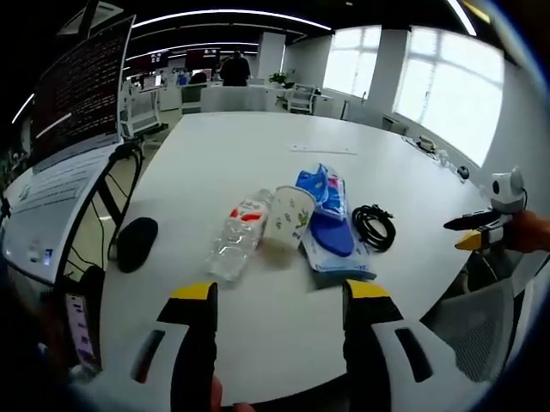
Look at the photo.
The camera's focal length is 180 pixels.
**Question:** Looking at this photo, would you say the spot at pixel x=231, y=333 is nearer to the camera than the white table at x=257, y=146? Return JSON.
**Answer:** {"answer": true}

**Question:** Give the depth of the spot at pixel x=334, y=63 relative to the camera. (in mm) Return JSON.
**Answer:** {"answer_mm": 3380}

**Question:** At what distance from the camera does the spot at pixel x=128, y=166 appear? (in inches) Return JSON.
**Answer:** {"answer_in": 64.7}

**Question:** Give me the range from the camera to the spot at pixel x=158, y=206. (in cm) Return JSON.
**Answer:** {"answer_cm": 30.6}

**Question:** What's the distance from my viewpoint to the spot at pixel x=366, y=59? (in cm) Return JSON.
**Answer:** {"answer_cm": 251.5}

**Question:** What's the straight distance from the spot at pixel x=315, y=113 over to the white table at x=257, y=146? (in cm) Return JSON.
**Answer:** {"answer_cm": 324.9}

